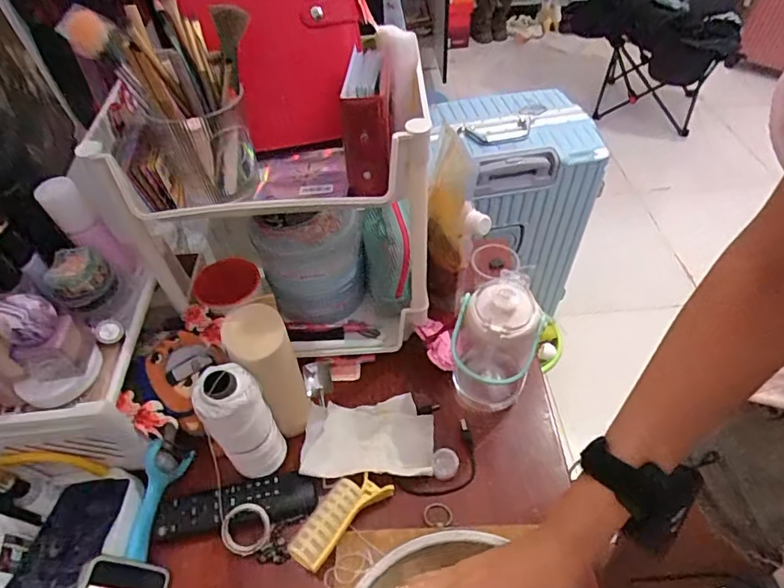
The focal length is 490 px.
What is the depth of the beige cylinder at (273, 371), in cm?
51.8
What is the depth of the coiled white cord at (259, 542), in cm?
49.2
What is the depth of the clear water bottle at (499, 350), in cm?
54.0
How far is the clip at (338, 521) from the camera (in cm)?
48.9
